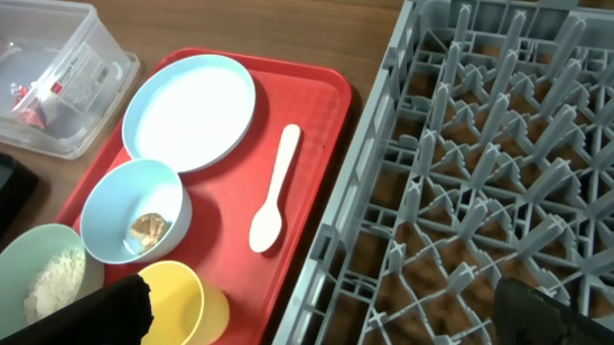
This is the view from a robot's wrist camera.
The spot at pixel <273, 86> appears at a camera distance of 48.3 centimeters.
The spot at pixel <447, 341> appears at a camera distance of 30.4 centimeters.
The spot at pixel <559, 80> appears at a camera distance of 35.5 centimeters.
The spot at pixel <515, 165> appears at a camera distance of 34.2 centimeters.
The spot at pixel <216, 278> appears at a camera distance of 38.6 centimeters.
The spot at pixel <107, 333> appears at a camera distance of 8.0 centimeters.
